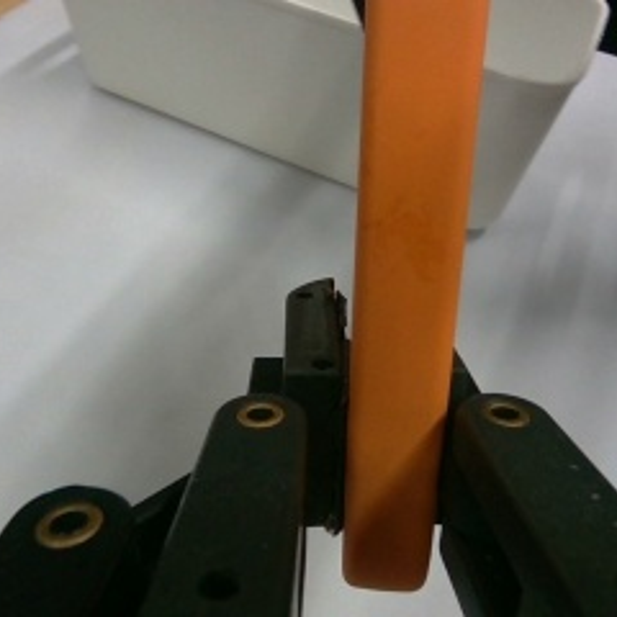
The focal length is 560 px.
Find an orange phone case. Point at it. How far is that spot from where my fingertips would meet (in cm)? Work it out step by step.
Where the fingertips would meet: pixel (345, 345), depth ≈ 11.4 cm
Orange phone case: pixel (425, 34), depth ≈ 6.6 cm
Forward = object depth - fingertip depth = 6.6 - 11.4 = -4.8 cm
Right of the fingertips ≈ 0.5 cm
Down from the fingertips ≈ -4.0 cm
Straight-line distance = √(forward² + right² + down²) = √((-4.8)² + 0.5² + (-4.0)²) = 6.3 cm
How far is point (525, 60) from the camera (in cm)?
29.2
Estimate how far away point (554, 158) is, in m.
0.34
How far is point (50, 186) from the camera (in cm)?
29.9
